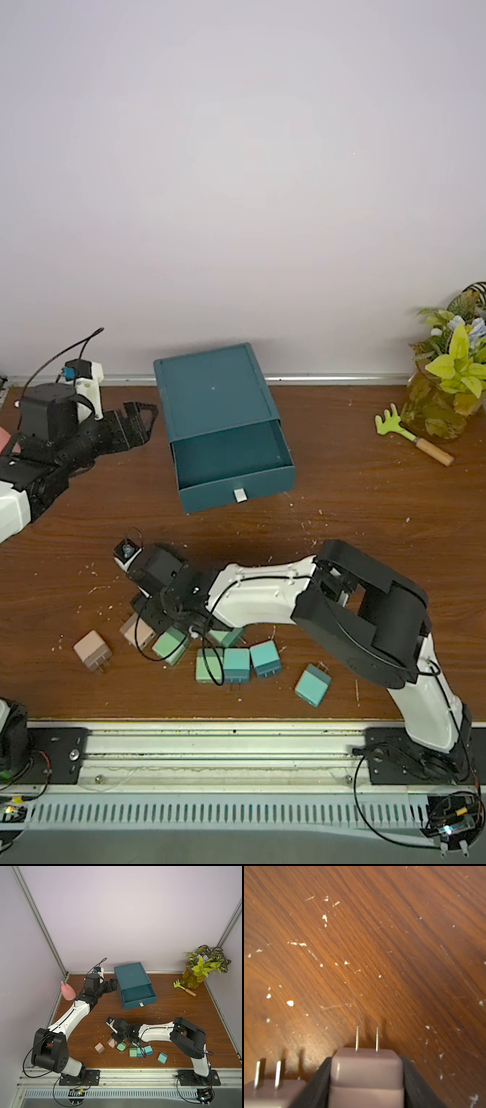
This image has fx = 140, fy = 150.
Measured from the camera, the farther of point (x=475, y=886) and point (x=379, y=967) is point (x=475, y=886).
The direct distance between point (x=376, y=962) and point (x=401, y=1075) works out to 77 mm.
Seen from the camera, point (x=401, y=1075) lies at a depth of 76 mm.
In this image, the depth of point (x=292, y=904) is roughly 124 mm.
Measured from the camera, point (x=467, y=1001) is 112 mm away.
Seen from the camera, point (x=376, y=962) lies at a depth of 116 mm.
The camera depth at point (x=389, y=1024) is 105 mm.
